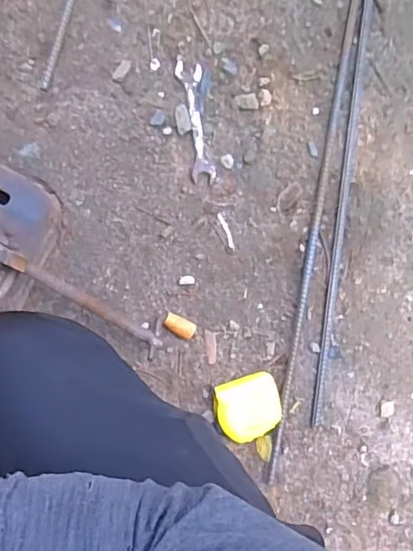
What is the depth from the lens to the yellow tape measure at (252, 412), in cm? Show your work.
Opposite edges: (215, 418), (280, 398)
Real size parallel to the image plane ≈ 9.1 cm
Apparent size = sqrt((280 - 215)^2 + (418 - 398)^2) = 68 px
Focal length ≈ 540 px
Depth = focal length * real size / apparent size = 540 * 9.1 / 68 = 72.3 cm
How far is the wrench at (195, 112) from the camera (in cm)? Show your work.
Opposite edges: (178, 56), (196, 182)
Real size parallel to the image plane ≈ 17.0 cm
Apparent size = sqrt((196 - 178)^2 + (182 - 56)^2) = 127 px
Depth = focal length * real size / apparent size = 540 * 17.0 / 127 = 72.3 cm
